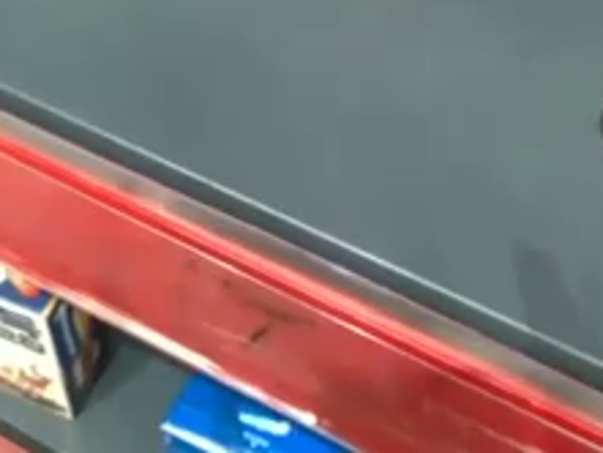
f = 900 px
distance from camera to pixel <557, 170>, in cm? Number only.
26.5
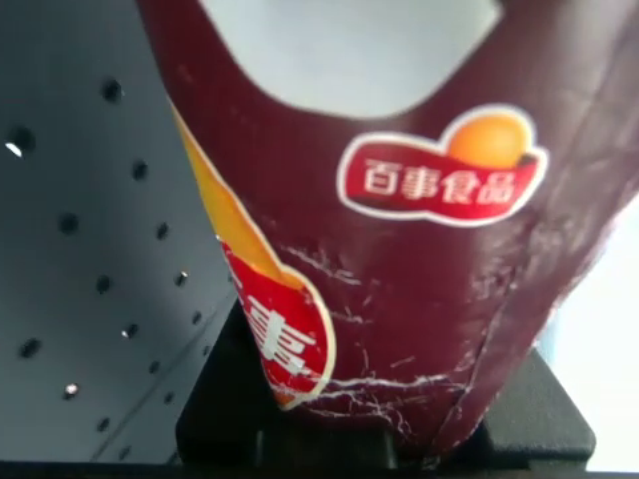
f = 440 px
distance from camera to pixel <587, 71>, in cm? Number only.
3.3
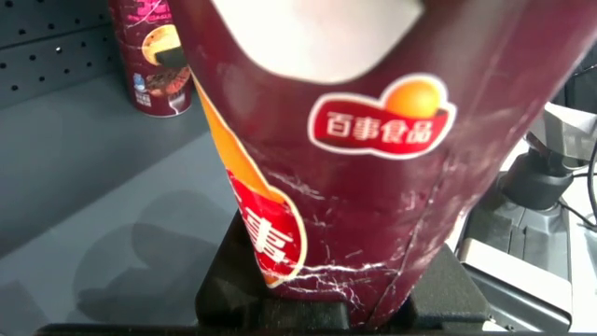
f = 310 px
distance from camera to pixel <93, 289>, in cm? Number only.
21.0
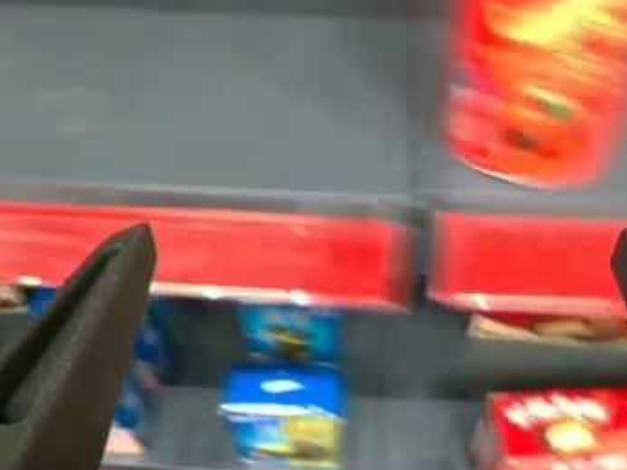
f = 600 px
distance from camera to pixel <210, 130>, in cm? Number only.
30.5
